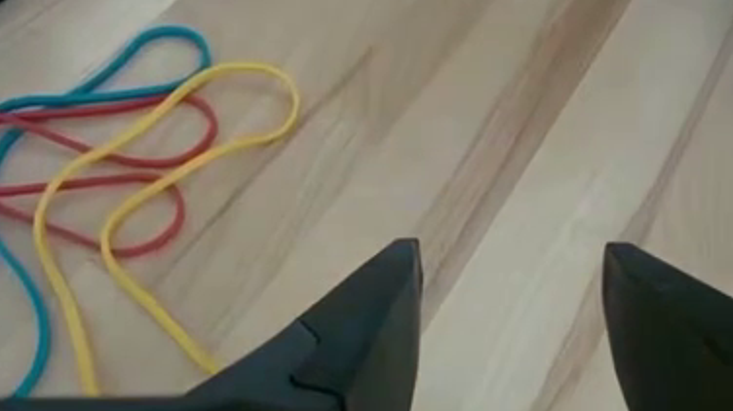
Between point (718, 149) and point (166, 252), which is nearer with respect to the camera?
point (166, 252)

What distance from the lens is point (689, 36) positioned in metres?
0.244

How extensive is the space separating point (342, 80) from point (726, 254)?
148mm

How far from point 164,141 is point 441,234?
3.71 inches

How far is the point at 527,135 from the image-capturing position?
22.1cm

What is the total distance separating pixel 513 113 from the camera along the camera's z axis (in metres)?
0.224

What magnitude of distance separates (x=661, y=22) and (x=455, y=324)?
0.158 meters

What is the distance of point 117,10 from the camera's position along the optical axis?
0.764 feet

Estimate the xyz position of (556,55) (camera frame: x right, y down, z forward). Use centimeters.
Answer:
(7.4, -5.9, 23.6)

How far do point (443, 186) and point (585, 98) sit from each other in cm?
6.8

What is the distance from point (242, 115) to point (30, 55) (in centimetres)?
7.3

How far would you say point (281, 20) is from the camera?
0.235 m

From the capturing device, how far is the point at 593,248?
8.04 inches

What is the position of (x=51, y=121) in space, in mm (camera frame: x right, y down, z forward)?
(-99, -27, 214)

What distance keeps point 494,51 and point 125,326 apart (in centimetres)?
15.5

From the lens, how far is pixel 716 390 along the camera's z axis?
2.62 inches

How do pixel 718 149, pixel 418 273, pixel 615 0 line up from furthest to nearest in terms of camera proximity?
pixel 615 0, pixel 718 149, pixel 418 273

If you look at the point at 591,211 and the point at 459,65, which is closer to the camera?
the point at 591,211

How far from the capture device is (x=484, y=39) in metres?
0.237

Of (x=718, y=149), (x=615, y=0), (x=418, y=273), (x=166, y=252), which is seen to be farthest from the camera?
(x=615, y=0)

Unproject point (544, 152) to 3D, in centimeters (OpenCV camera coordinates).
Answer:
(6.4, -1.9, 21.8)

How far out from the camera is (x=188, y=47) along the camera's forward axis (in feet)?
0.749

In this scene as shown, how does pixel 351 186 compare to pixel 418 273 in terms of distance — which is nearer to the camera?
pixel 418 273
